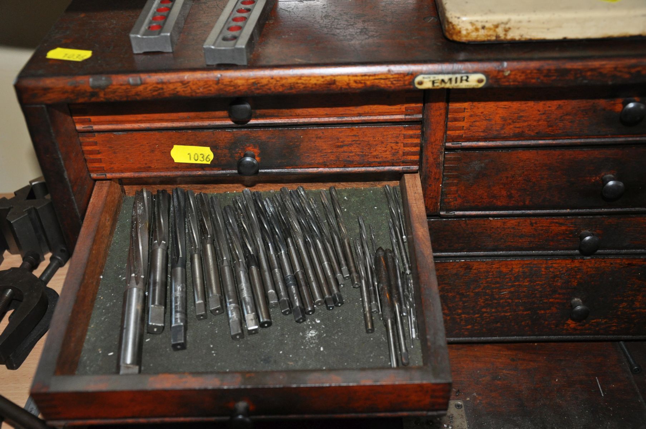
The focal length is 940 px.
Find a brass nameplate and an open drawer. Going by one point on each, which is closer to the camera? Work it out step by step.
Brass nameplate: at (450, 80), depth ≈ 63.9 cm
Open drawer: at (237, 384), depth ≈ 57.8 cm
Comparison: 57.8 < 63.9
Answer: open drawer
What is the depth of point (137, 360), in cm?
60.6
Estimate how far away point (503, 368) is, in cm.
86.1
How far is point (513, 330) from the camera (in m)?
0.81
